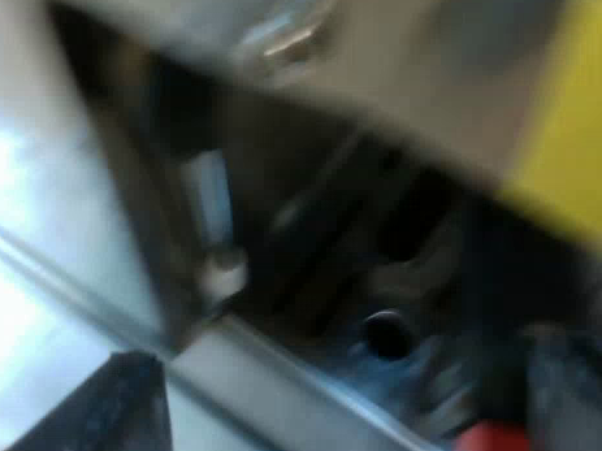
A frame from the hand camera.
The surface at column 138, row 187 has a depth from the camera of 0.199 m.
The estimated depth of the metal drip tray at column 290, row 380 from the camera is 0.268 m.
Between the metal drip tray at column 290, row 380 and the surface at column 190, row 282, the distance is 0.048 m.
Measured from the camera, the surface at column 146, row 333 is 0.275 m away.
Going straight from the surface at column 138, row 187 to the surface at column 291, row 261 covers 0.099 m.
